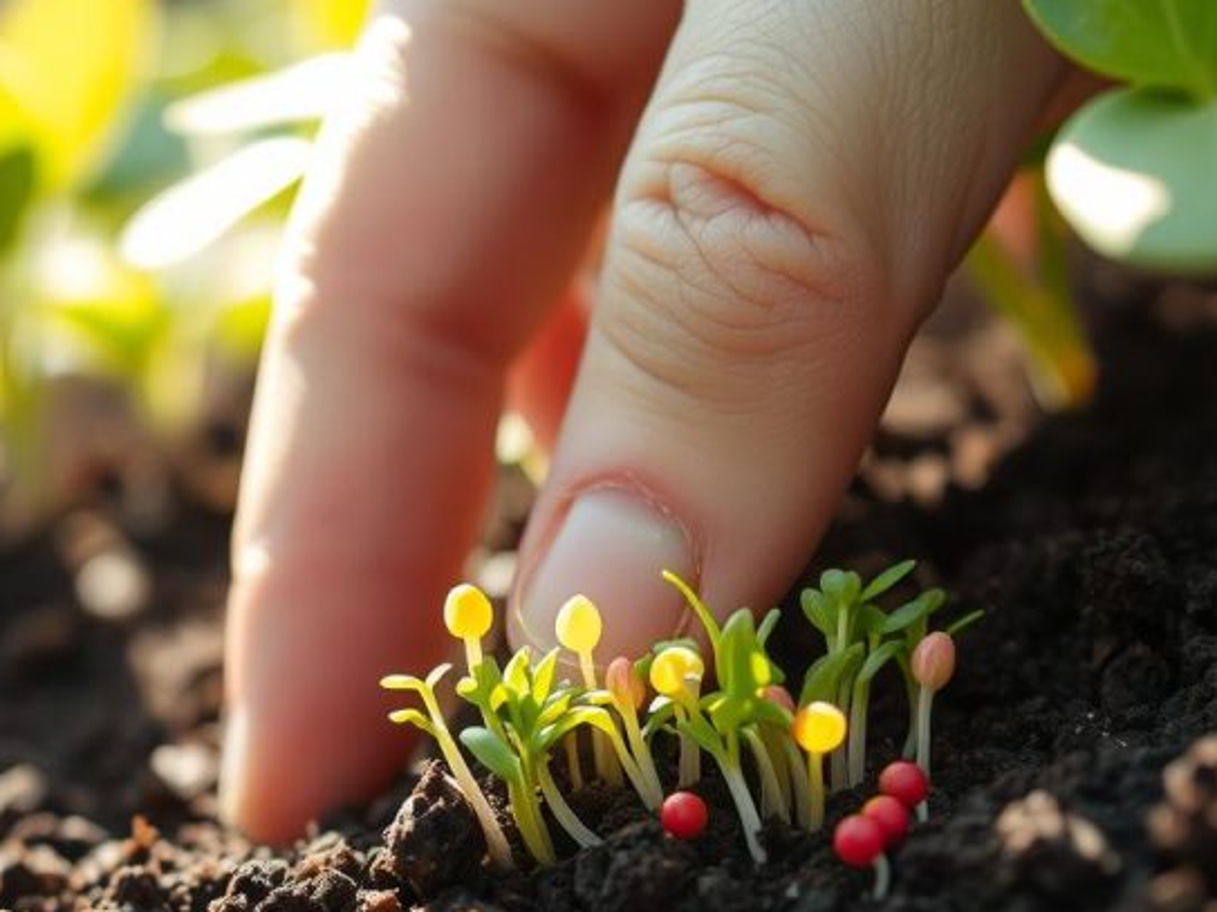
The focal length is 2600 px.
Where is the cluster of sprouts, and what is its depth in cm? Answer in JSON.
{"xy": [689, 718], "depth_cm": 17.0}
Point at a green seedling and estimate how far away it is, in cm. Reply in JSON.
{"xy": [734, 704], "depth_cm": 16.3}
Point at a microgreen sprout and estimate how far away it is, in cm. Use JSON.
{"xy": [532, 745], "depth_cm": 17.1}
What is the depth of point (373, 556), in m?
0.221
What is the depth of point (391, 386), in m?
0.222
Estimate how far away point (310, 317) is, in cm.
22.2
